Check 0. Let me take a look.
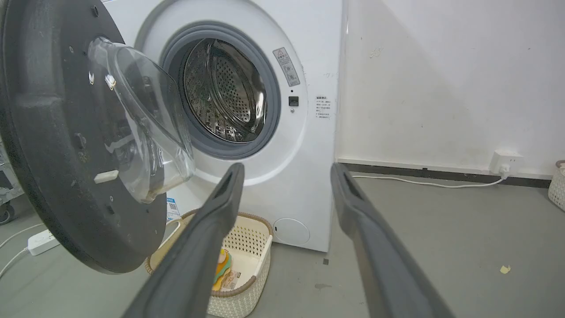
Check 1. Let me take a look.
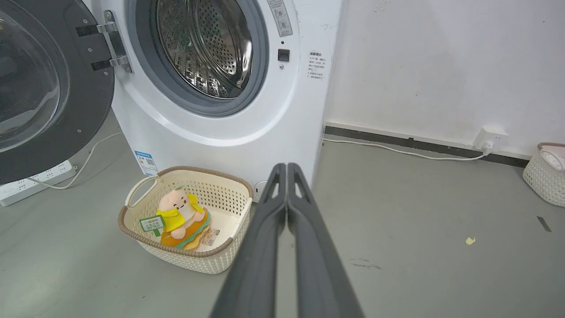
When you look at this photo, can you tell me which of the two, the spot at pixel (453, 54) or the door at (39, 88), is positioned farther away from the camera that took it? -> the spot at pixel (453, 54)
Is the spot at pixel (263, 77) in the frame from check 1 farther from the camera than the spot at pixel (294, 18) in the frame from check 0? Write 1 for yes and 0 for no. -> 1
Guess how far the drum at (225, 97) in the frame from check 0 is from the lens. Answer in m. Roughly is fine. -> 0.92 m
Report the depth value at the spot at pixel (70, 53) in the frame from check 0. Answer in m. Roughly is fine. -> 0.23 m
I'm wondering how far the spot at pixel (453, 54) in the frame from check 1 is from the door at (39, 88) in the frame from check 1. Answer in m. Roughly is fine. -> 1.19 m
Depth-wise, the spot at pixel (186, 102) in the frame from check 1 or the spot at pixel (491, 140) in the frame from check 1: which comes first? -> the spot at pixel (186, 102) in the frame from check 1
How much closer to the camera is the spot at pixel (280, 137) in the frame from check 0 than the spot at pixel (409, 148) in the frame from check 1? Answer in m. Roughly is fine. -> 0.46 m
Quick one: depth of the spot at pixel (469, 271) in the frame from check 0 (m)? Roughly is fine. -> 0.59 m
